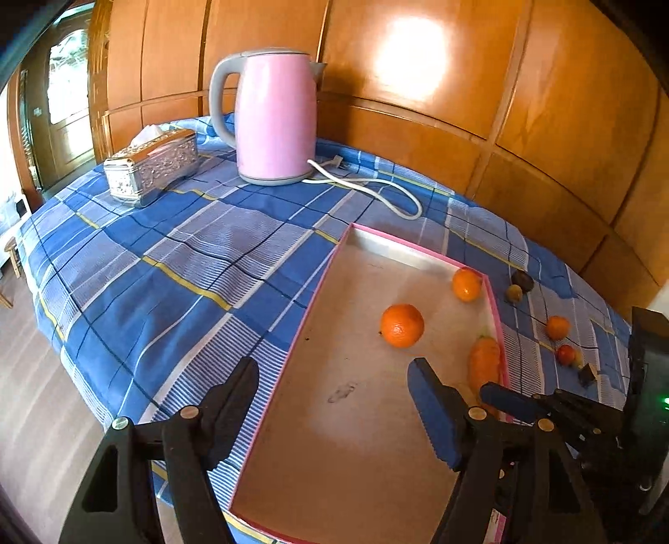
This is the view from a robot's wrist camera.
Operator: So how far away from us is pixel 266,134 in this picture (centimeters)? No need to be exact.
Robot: About 35 centimeters
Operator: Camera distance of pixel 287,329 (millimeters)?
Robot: About 225 millimeters
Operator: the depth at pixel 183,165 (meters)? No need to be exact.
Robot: About 0.39 meters
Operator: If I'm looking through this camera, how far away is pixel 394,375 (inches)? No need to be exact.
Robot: About 8 inches
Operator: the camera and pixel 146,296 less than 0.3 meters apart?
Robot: Yep
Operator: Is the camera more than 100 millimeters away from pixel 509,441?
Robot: Nope
